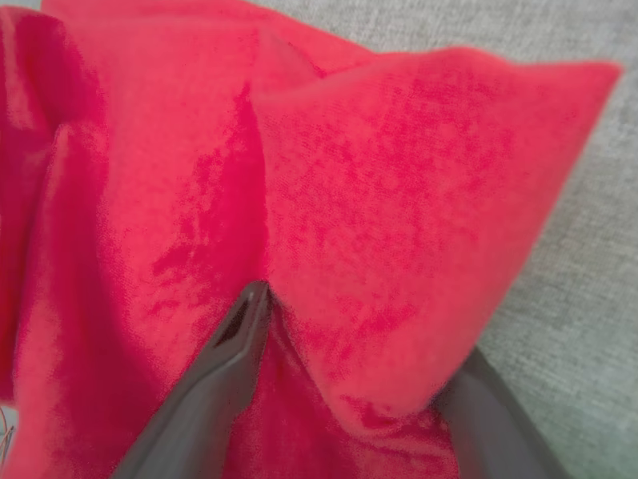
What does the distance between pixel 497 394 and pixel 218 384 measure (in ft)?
0.171

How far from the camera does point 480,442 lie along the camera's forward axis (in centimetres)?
6.4

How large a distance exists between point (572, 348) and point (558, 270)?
0.048 feet

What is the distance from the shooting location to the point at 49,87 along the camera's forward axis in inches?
5.42

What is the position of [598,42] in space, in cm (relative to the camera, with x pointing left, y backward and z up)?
(-5.2, -7.2, 3.7)

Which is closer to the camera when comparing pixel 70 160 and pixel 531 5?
pixel 531 5

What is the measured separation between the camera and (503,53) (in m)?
0.080

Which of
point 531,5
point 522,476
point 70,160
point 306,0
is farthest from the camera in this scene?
point 70,160

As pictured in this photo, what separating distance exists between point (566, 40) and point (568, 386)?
6.6 cm

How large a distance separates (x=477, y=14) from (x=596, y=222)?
0.162ft

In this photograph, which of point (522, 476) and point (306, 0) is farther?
point (306, 0)

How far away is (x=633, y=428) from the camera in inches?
2.57

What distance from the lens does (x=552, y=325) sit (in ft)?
0.237

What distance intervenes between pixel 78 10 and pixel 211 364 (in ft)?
0.474

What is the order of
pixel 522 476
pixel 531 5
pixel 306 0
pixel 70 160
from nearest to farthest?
pixel 522 476
pixel 531 5
pixel 306 0
pixel 70 160

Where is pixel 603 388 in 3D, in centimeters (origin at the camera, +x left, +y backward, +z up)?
(-5.1, -6.8, -2.7)

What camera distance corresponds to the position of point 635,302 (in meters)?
0.066

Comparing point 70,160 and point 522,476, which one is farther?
point 70,160

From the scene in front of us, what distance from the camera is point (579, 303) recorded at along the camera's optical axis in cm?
7.0

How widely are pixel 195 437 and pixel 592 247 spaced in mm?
78

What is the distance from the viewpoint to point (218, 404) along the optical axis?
7.3cm

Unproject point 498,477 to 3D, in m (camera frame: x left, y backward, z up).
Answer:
(-0.028, -0.059, -0.038)

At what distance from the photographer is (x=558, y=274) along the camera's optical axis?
7.3 centimetres
